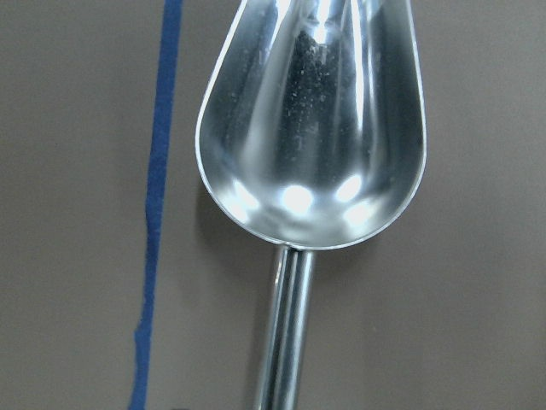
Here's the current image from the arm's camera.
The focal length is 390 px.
[request] Who is nearer to the camera, the spot at pixel (275, 211) or the spot at pixel (185, 114)?
[reply] The spot at pixel (275, 211)
[request] Check whether the distance from the camera to the spot at pixel (340, 185) exceeds 28 centimetres. (yes/no)
[reply] No
[request] Find out if the spot at pixel (102, 55) is farther than 9 centimetres from the camera
(yes/no)
[reply] Yes
[request] Estimate the distance from the camera to the spot at pixel (128, 215).
[reply] About 21 centimetres
